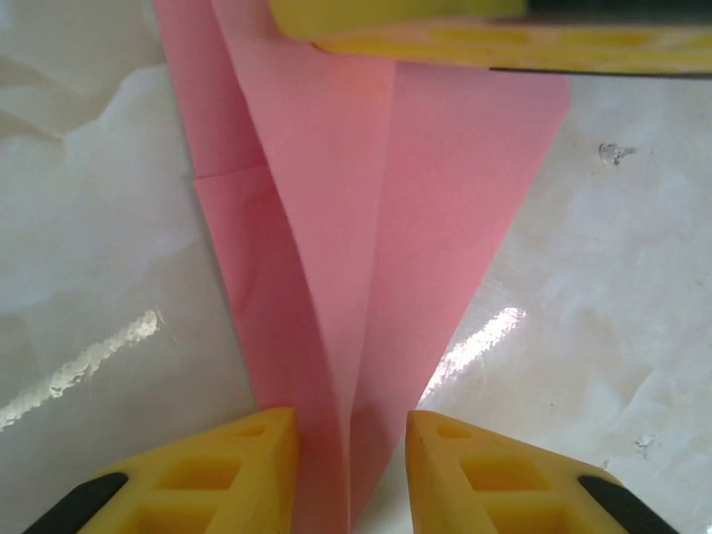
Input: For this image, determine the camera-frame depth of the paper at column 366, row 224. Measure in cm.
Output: 9.7
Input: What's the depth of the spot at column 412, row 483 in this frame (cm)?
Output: 8.7
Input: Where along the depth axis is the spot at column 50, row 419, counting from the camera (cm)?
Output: 8.3
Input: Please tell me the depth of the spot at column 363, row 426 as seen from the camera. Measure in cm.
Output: 9.9
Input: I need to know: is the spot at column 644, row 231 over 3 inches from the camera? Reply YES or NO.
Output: YES
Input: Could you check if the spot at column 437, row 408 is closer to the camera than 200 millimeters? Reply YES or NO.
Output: YES
